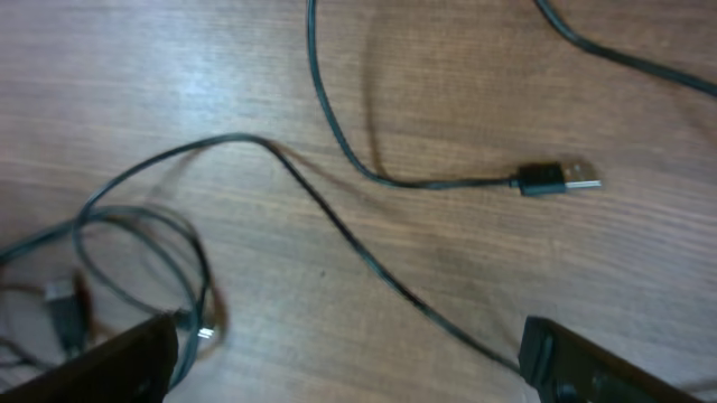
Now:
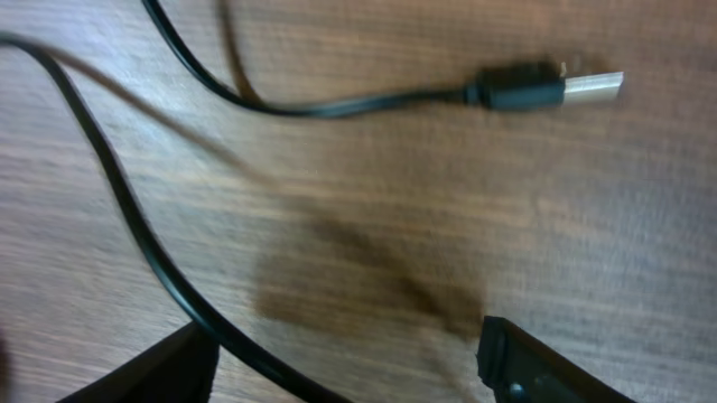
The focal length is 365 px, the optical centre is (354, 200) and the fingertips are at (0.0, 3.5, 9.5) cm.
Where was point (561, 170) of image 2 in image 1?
[568, 224]
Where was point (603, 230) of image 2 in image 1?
[594, 260]
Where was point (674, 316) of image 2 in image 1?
[639, 314]
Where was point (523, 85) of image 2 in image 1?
[543, 182]
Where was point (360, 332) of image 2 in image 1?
[440, 310]
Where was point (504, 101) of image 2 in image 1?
[531, 190]
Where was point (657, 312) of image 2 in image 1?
[628, 311]
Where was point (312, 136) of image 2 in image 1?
[417, 198]
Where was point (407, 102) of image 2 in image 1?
[475, 183]
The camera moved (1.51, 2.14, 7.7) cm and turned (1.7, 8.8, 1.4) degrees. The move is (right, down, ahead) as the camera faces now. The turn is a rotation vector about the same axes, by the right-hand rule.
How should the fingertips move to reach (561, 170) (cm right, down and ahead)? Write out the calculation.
In image 1: (568, 224)
Lens distortion: small
Without the rotation = (568, 224) rotated by (-1.7, -8.8, -1.4) degrees = (499, 229)
Parallax in x = 499 - 561 = -62 px
Pixels from centre = 499 - 354 = 145 px
Depth = (focal length * move right - pixels from centre * move ahead) / parallax = (365 * 1.51 - 145 * 7.7) / (-62) = (551.15 - 1116.5) / (-62) = -565.35 / (-62) = 9.1 cm
Right of the camera = (x - centre x) * depth / focal length = (561 - 354) * 9.1 / 365 = 5.2 cm
Down from the camera = (y - centre y) * depth / focal length = (170 - 200) * 9.1 / 365 = -0.7 cm
Offset = (right, down, depth) - fingertips = (5.2, -0.7, 9.1) - (0.0, 3.5, 9.5) = (5.2, -4.2, -0.4) cm
Between the fingers? no
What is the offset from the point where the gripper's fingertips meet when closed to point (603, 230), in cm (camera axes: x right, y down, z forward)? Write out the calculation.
In image 1: (594, 260)
Lens distortion: small
Without the rotation = (594, 260) rotated by (-1.7, -8.8, -1.4) degrees = (523, 261)
Parallax in x = 523 - 603 = -80 px
Pixels from centre = 523 - 354 = 169 px
Depth = (focal length * move right - pixels from centre * move ahead) / parallax = (365 * 1.51 - 169 * 7.7) / (-80) = (551.15 - 1301.3) / (-80) = -750.15 / (-80) = 9.4 cm
Right of the camera = (x - centre x) * depth / focal length = (603 - 354) * 9.4 / 365 = 6.4 cm
Down from the camera = (y - centre y) * depth / focal length = (230 - 200) * 9.4 / 365 = 0.8 cm
Offset = (right, down, depth) - fingertips = (6.4, 0.8, 9.4) - (0.0, 3.5, 9.5) = (6.4, -2.7, -0.1) cm
Between the fingers? no
